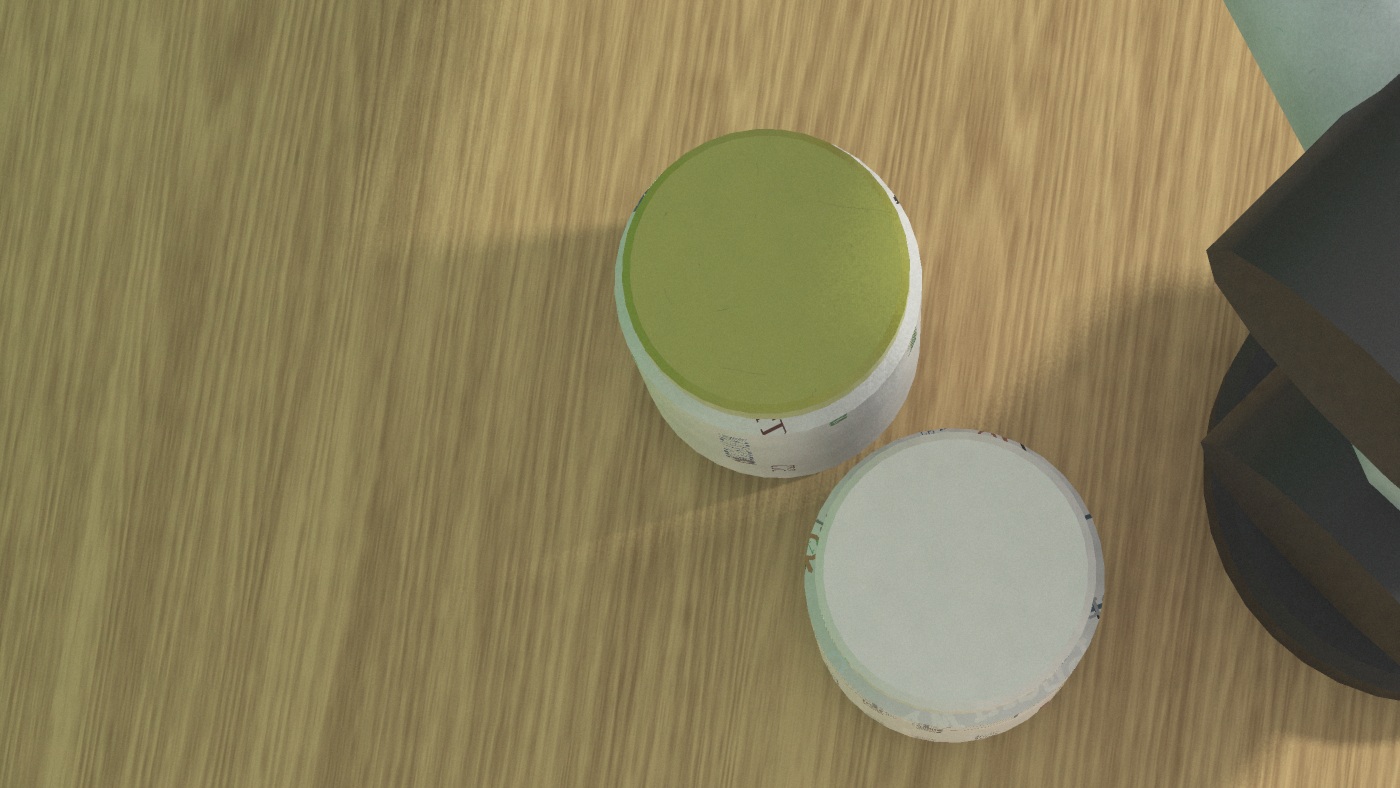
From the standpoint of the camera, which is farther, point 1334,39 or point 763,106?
point 763,106

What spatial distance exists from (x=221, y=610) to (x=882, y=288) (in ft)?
0.731

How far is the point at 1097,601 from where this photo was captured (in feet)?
3.342

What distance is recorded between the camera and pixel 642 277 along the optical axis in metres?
1.000

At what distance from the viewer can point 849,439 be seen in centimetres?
106.9

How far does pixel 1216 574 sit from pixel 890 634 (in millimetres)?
141

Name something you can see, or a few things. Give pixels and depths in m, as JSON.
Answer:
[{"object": "jar", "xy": [953, 584], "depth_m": 1.002}]

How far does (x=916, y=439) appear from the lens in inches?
39.68

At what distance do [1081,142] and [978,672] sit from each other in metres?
0.185

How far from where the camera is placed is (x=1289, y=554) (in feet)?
3.422

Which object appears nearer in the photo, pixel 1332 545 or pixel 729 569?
pixel 1332 545

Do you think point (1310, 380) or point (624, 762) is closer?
point (1310, 380)

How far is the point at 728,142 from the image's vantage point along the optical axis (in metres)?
1.003

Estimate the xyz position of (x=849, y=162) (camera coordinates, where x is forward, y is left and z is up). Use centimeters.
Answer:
(100.1, -3.5, 5.4)

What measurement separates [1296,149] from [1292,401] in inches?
5.91

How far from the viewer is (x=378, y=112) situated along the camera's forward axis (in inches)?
44.66

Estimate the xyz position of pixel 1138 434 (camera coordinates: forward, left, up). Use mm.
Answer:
(1115, -114, -11)

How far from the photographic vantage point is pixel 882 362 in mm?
1012
